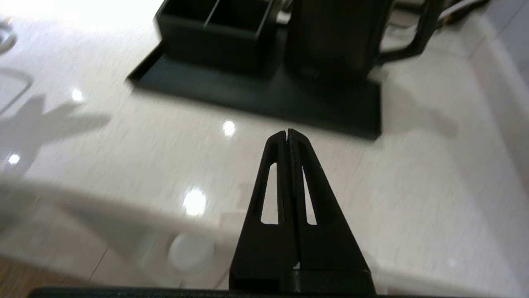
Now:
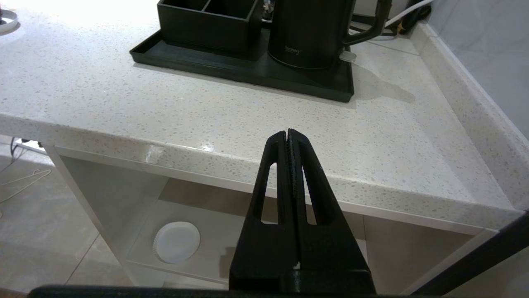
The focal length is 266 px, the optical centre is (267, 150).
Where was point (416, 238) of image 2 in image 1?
hidden
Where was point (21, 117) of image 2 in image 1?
[10, 175]
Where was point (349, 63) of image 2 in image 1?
[379, 81]
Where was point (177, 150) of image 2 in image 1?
[173, 219]
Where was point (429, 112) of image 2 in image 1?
[474, 151]
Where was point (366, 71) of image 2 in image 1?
[399, 90]
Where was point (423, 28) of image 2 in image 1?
[478, 22]
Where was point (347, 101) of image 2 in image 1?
[373, 139]
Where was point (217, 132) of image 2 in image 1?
[218, 192]
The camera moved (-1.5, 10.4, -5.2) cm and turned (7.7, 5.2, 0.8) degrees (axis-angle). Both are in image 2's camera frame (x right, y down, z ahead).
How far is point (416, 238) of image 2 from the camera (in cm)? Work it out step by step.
Match in image 1: hidden, so can't triangulate
Depth by eye ≈ 46.2 cm
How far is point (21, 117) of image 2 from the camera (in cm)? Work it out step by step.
Match in image 1: (10, 175)
Lens distortion: too large to triangulate
Depth by eye ≈ 29.6 cm
